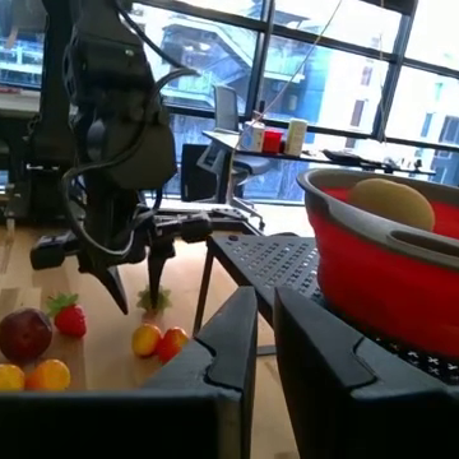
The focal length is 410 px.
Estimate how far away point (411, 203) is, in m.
0.289
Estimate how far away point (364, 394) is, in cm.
5.6
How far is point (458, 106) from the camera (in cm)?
416.7
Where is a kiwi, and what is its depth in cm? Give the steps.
Pixel: (385, 198)
Edge pixels: (353, 187), (434, 214)
Apparent size = sqrt((434 - 353)^2 + (214 - 187)^2) = 85 px
Real size ≈ 5.9 cm
Distance from the camera = focal length * real size / apparent size = 410 * 5.9 / 85 = 28.5 cm
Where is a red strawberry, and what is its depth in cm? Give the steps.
Pixel: (65, 310)
Edge pixels: (59, 295), (76, 336)
Apparent size = sqrt((76 - 59)^2 + (336 - 295)^2) = 44 px
Real size ≈ 4.8 cm
Distance from the camera = focal length * real size / apparent size = 410 * 4.8 / 44 = 44.7 cm
